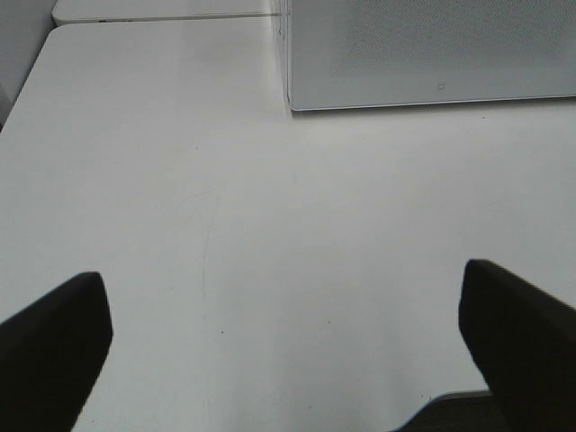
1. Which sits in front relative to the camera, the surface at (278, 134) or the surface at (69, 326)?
the surface at (69, 326)
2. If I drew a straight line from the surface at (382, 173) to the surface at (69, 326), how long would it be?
42.0 centimetres
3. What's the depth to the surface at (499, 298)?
10.2 centimetres
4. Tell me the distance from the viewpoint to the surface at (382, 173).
48.8 centimetres
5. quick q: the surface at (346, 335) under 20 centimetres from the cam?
no
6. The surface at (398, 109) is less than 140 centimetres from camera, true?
yes
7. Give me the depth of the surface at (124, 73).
60.6 centimetres
